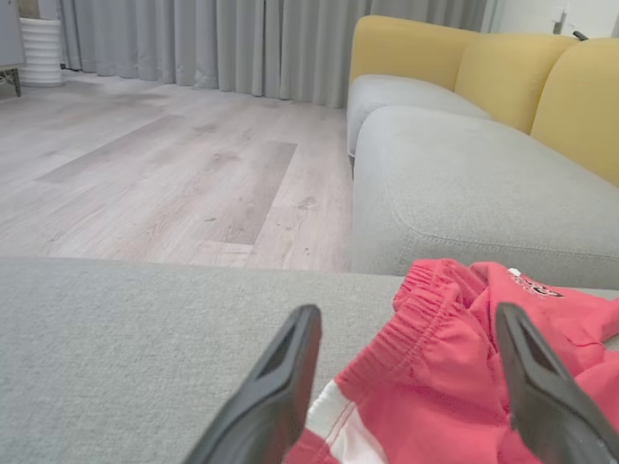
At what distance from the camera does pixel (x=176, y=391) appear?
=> Maybe 23cm.
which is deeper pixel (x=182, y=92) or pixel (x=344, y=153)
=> Pixel (x=182, y=92), it's more distant.
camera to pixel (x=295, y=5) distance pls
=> Somewhere near 333cm.
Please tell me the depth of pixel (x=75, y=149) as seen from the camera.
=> That's 190cm.
